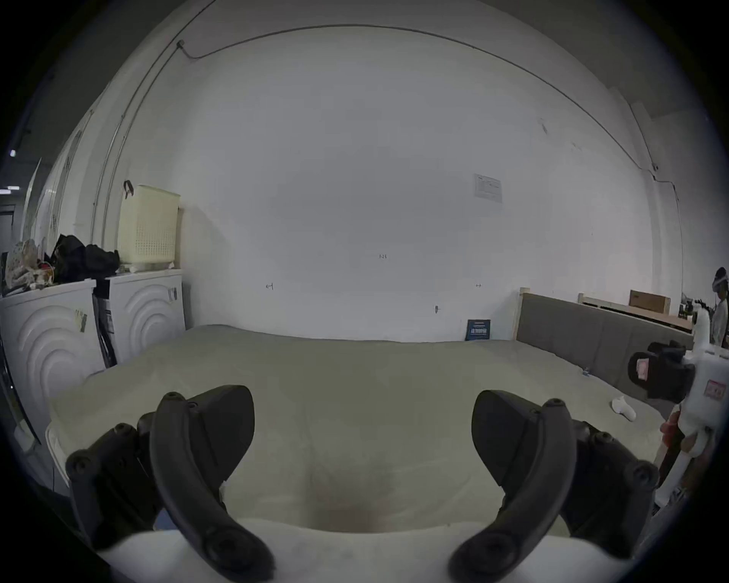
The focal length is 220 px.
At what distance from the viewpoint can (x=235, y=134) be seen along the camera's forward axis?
1.05 meters

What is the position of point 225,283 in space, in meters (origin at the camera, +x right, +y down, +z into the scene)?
(-0.876, -0.052, 1.181)

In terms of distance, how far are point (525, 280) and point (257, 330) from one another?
5.930 ft

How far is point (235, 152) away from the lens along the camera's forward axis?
3.519 ft

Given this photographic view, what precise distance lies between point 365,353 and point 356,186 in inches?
35.62

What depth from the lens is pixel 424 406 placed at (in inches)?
22.69

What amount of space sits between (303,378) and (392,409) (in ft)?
1.07

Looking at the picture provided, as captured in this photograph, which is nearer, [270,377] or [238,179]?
[270,377]

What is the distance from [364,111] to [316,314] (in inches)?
52.12

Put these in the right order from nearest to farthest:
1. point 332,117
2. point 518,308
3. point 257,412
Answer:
1. point 257,412
2. point 332,117
3. point 518,308

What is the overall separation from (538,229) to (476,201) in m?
0.57

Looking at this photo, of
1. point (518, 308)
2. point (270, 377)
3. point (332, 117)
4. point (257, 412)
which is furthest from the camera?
point (518, 308)

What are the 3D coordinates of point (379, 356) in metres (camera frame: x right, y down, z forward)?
(0.071, 0.298, 0.967)

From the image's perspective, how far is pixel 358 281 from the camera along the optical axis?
1.21m

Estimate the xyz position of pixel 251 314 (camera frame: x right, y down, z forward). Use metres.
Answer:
(-0.692, 0.141, 1.207)

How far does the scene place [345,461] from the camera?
1.193ft

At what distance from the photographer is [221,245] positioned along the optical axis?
115.2 centimetres

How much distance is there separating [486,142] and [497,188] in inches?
13.99

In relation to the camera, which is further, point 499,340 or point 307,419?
point 499,340

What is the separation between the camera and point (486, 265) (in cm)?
121.8

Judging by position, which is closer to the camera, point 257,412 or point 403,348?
point 257,412

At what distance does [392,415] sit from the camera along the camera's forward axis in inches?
21.11

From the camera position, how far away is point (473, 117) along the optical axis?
1086 millimetres
